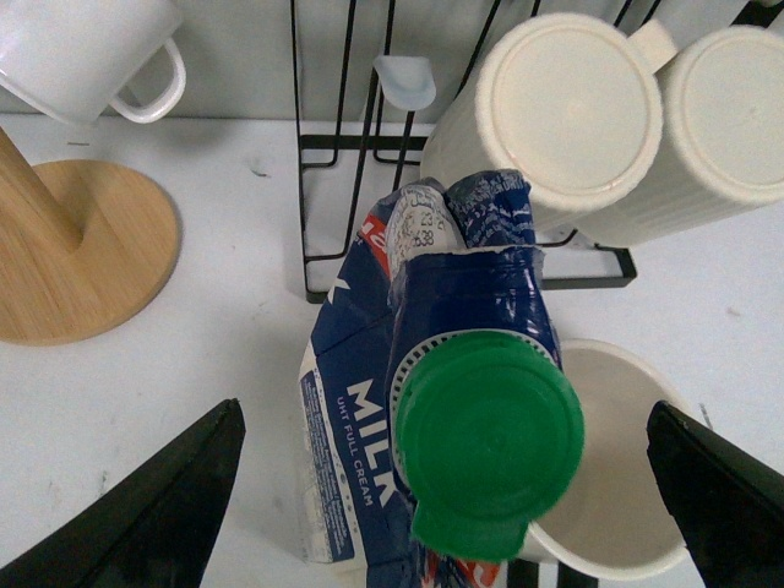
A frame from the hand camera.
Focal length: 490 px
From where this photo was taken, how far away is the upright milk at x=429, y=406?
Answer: about 6.9 centimetres
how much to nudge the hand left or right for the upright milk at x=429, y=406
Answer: 0.4 centimetres to the left
